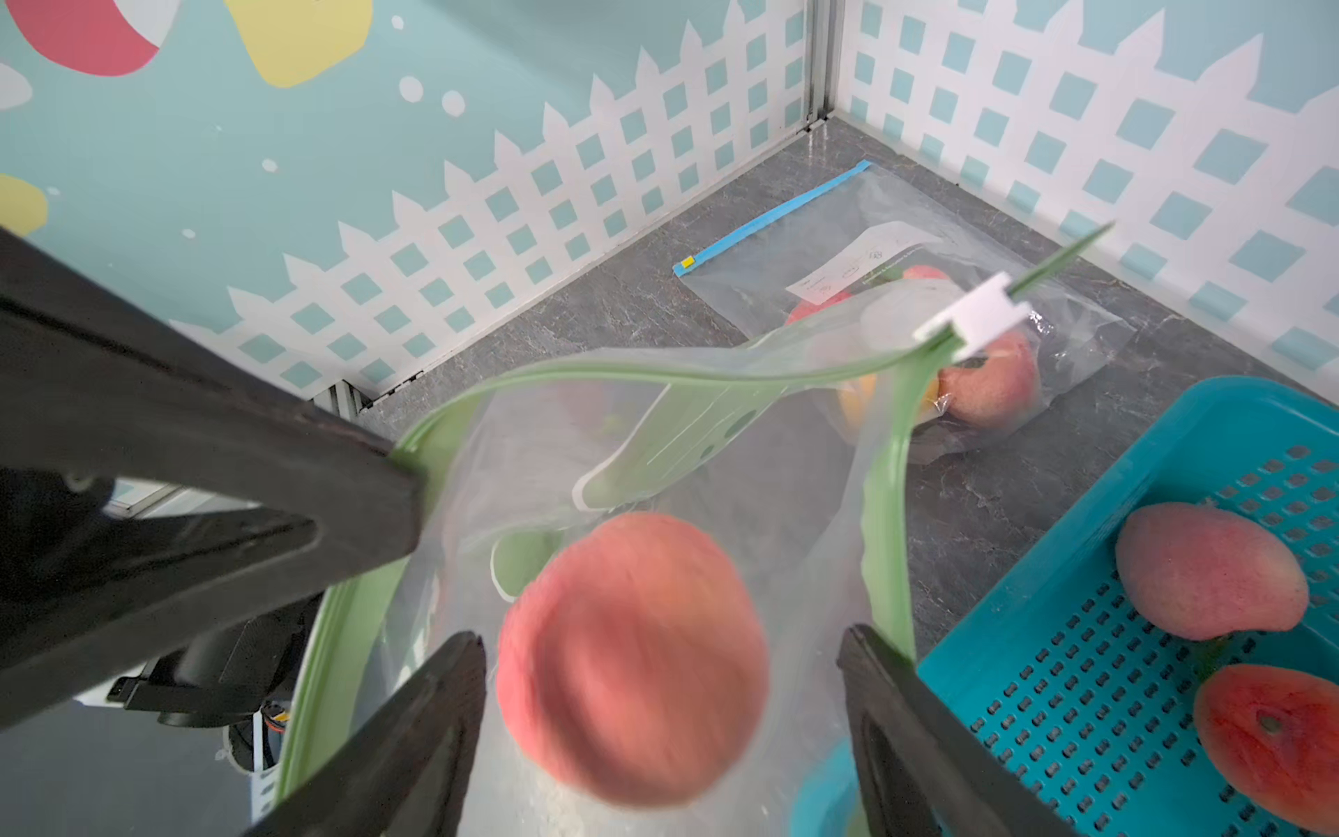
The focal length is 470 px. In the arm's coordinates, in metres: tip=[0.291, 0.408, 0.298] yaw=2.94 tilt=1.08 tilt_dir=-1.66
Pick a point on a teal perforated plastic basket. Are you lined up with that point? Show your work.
Teal perforated plastic basket: at (1086, 689)
Going straight down, the gripper lands at: (744, 727)
Gap right in the picture ≈ 0.213 m
Gap up in the picture ≈ 0.019 m
Picture right, in the arm's axes = (cos(yaw), sin(yaw)) = (cos(2.94), sin(2.94)) = (-0.980, 0.200)
Picture up, in the arm's axes = (-sin(yaw), cos(yaw)) = (-0.200, -0.980)
Move = gap right * picture right + gap up * picture up = 0.213 * (-0.980, 0.200) + 0.019 * (-0.200, -0.980) = (-0.213, 0.024) m
Goal = tip + move = (0.291, 0.408) + (-0.213, 0.024) = (0.078, 0.432) m
Length of the move = sqrt((-0.213)^2 + 0.024^2) = 0.214 m
Lined up (within 0.02 m)? 0.214 >= 0.02, so no
